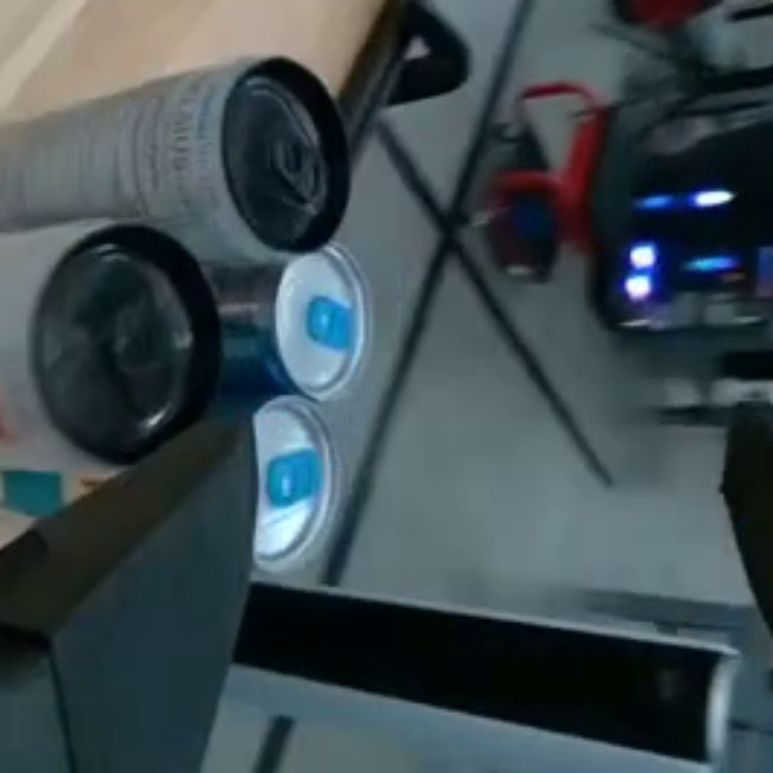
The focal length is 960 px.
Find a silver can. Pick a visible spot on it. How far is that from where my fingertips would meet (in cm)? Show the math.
Where the fingertips would meet: at (474, 459), depth ≈ 10.9 cm
Silver can: at (297, 466), depth ≈ 28.9 cm
Forward = object depth - fingertip depth = 28.9 - 10.9 = 18.0 cm
Right of the fingertips ≈ -3.6 cm
Down from the fingertips ≈ 3.3 cm
Total distance = √(forward² + right² + down²) = √(18.0² + (-3.6)² + 3.3²) = 18.7 cm
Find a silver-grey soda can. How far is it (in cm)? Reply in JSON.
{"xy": [201, 155], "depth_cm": 24.6}
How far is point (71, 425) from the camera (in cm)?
19.8
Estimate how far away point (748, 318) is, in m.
3.32
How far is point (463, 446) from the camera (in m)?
2.55
